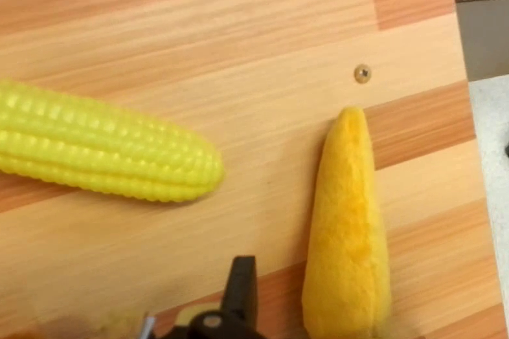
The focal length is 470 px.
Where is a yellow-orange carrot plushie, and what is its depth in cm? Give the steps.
Position in the image: (346, 296)
Opposite edges: (310, 234), (385, 234)
Size in pixels = 385 - 310 = 75 px
Real size ≈ 3.1 cm
Distance from the camera = focal length * real size / size in pixels = 470 * 3.1 / 75 = 19.4 cm
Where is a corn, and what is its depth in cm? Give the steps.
Position in the image: (49, 136)
Opposite edges: (74, 186), (93, 99)
Size in pixels = sqrt((93 - 74)^2 + (186 - 99)^2) = 89 px
Real size ≈ 3.1 cm
Distance from the camera = focal length * real size / size in pixels = 470 * 3.1 / 89 = 16.4 cm
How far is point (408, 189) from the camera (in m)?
0.227
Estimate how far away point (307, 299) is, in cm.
20.4
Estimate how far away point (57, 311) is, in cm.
19.3
